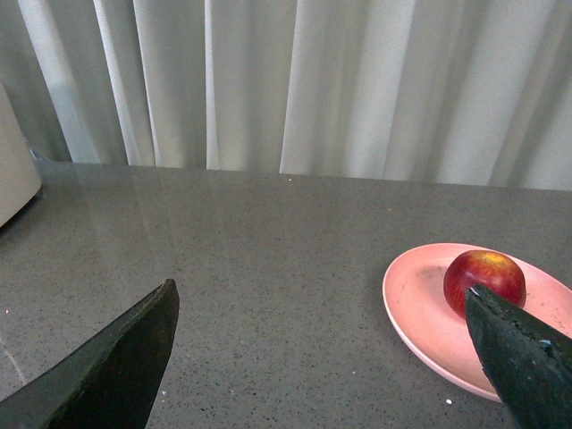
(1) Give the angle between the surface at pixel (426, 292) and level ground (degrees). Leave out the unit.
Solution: 1
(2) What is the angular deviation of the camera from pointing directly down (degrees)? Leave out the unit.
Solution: 59
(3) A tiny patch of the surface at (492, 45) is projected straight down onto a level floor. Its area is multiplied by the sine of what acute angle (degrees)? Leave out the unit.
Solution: 3
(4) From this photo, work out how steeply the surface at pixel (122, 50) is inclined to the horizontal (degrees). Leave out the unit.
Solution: 82
